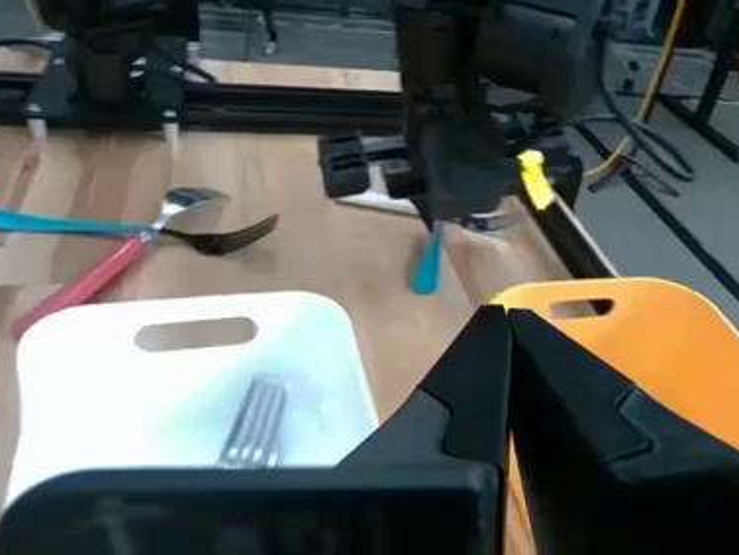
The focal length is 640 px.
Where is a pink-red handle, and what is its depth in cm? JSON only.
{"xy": [81, 289], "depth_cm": 39.7}
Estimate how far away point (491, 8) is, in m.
0.358
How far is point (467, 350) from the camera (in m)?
0.085
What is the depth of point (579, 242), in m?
0.536
